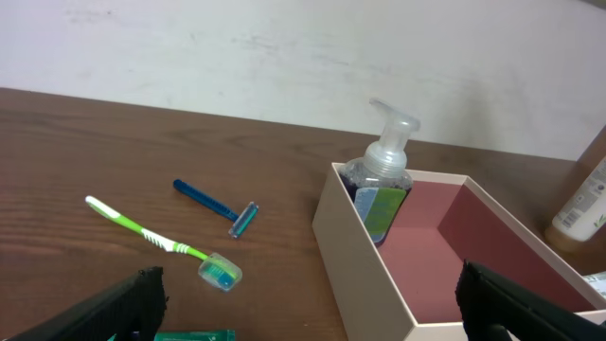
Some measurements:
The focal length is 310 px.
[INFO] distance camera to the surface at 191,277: 28.7 centimeters
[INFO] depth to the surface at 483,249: 36.1 centimeters
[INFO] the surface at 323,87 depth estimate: 60.8 centimeters
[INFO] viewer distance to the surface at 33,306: 23.4 centimeters
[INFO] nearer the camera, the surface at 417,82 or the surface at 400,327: the surface at 400,327
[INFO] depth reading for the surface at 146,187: 37.9 centimeters
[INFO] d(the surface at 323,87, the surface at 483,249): 39.8 centimeters
